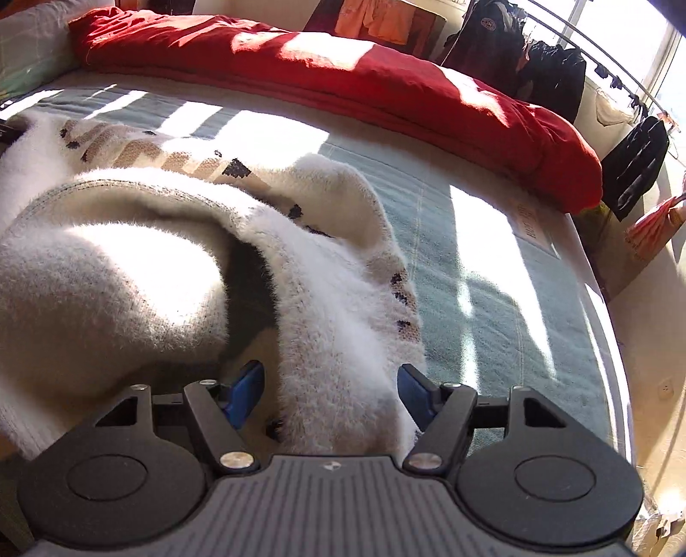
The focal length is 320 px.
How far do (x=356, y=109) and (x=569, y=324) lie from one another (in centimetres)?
58.4

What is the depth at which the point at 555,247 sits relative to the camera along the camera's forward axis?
527mm

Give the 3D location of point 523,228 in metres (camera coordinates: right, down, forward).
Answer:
(0.365, -0.126, 0.520)

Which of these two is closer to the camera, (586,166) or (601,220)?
(586,166)

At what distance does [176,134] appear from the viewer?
0.444 metres

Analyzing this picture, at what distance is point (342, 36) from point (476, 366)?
1726 millimetres

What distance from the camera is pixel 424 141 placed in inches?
24.66

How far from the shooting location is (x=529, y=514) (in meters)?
0.037

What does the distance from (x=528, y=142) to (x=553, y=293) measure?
38.6cm

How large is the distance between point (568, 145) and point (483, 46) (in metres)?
0.766

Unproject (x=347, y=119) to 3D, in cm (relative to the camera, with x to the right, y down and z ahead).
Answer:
(3.4, -36.8, 60.1)

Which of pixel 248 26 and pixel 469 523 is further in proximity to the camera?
pixel 248 26

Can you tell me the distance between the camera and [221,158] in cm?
29.4

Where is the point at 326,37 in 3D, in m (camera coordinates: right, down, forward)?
(-0.014, -0.775, 0.732)

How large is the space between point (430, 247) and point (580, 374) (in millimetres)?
284

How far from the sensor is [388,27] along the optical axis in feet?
3.806

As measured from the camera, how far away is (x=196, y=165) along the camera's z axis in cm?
28.2

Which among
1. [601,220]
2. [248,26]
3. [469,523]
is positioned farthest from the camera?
[601,220]

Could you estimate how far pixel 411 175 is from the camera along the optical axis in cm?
50.6

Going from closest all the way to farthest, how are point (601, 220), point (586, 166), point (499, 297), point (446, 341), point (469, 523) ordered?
point (469, 523), point (446, 341), point (499, 297), point (586, 166), point (601, 220)

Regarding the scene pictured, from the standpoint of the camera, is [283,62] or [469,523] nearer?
[469,523]

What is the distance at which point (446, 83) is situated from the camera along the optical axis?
623 millimetres
